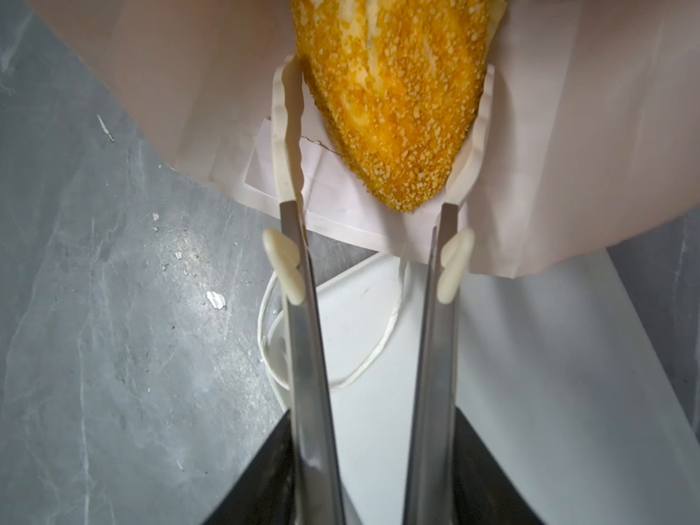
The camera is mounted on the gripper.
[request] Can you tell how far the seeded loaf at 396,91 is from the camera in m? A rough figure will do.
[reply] roughly 0.10 metres
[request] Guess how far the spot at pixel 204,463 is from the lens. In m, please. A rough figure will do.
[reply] roughly 0.20 metres
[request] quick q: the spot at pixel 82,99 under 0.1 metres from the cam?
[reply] nope
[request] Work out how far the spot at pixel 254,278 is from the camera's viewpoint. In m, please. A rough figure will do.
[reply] roughly 0.20 metres
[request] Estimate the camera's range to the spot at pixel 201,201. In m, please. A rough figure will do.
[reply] roughly 0.20 metres
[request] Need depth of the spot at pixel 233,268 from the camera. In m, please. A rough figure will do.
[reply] roughly 0.20 metres
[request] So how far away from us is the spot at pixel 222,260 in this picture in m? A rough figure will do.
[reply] roughly 0.20 metres
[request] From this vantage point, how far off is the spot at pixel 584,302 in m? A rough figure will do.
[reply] roughly 0.19 metres
